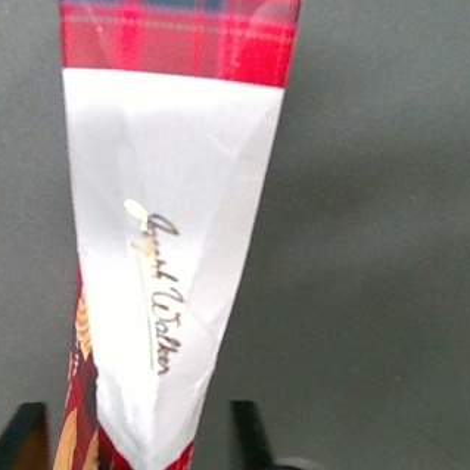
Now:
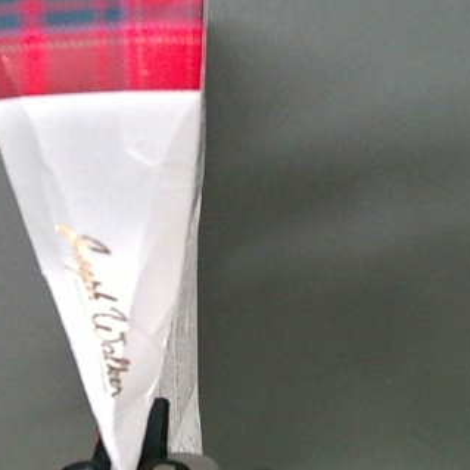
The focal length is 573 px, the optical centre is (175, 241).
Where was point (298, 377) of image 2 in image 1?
[312, 385]
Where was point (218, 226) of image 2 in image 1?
hidden
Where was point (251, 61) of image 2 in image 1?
hidden
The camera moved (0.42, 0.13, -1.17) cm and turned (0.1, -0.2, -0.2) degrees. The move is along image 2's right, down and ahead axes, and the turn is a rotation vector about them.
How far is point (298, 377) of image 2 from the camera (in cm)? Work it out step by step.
Same point in image 1: (312, 385)
Lens distortion: small
Without the rotation = (312, 385) rotated by (-0.1, 0.2, 0.2) degrees = (314, 387)
Shift in x = 314 - 298 = 16 px
Pixels from centre = 314 - 175 = 139 px
Depth = (focal length * move right - pixels from centre * move ahead) / shift = (573 * 0.42 - 139 * (-1.17)) / 16 = (240.66 - (-162.63)) / 16 = 403.29 / 16 = 25.2 cm
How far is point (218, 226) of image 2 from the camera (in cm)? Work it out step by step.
Same point in image 1: hidden, so can't triangulate
Estimated depth ~ 23.8 cm
